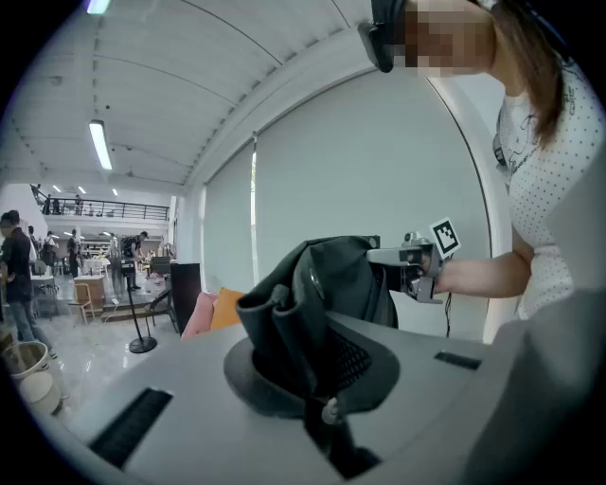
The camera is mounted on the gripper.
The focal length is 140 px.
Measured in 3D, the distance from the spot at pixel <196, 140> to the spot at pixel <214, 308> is 2.43 m.
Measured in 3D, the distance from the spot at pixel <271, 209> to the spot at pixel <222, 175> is 1.45 m.
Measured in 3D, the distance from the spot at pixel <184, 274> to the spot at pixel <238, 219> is 1.06 m.
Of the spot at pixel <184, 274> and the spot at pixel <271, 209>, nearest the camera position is the spot at pixel <271, 209>.
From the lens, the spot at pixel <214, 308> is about 0.93 m away.
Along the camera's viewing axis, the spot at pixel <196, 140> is 1.64 m out.
